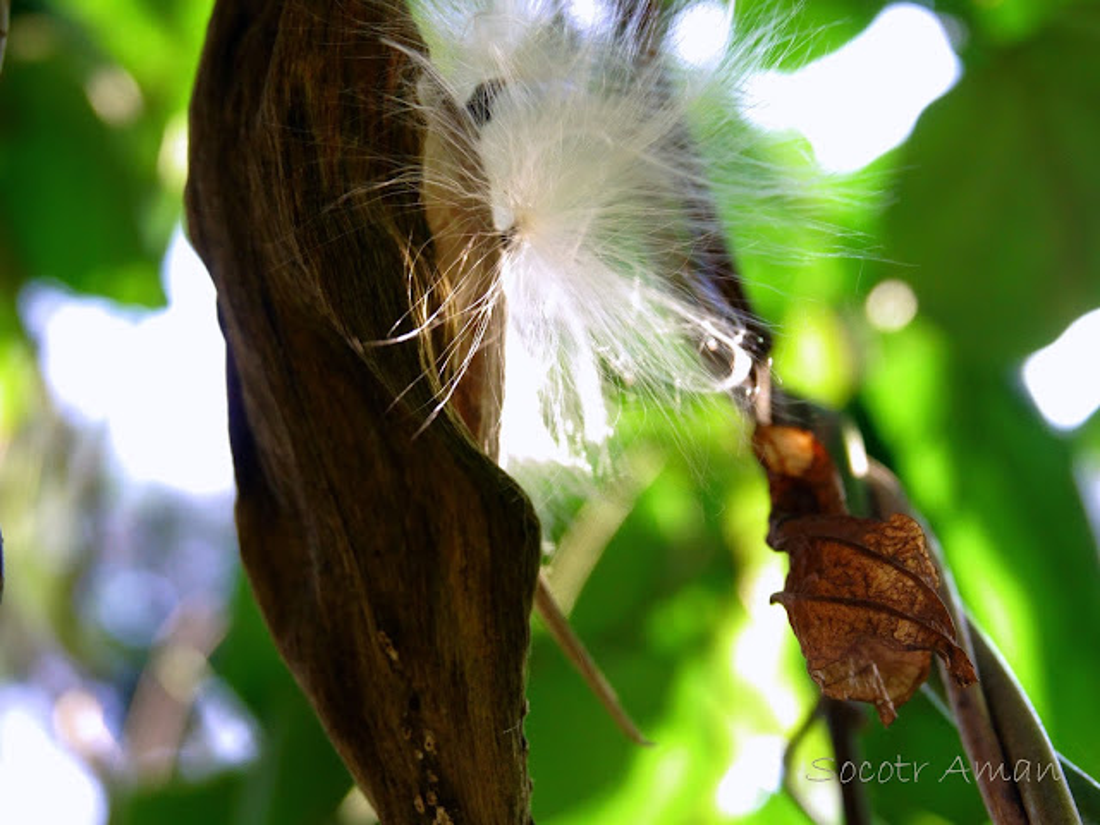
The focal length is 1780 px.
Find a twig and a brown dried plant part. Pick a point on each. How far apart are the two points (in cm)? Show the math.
Twig: at (583, 660), depth ≈ 14.5 cm
Brown dried plant part: at (855, 581), depth ≈ 13.3 cm
Difference in the image plane ≈ 2.1 cm
Depth difference = 14.5 − 13.3 = 1.2 cm
Straight-line distance = √(difference in the image plane² + depth difference²) = √(2.1² + 1.2²) = 2.4 cm
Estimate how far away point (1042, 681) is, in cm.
19.3
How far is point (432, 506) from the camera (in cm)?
13.2
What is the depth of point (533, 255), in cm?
15.5
